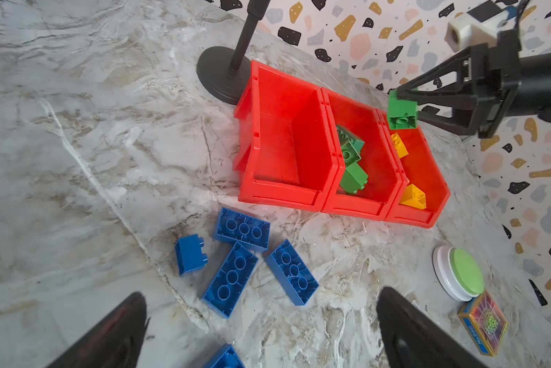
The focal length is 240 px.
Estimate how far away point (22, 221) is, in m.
0.212
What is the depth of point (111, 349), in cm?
7.2
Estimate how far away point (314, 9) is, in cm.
52.1
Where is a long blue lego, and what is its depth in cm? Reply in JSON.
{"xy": [222, 356], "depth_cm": 21.2}
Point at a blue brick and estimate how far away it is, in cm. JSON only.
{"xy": [298, 283], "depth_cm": 28.3}
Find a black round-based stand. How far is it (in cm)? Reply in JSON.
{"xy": [224, 82], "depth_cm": 37.5}
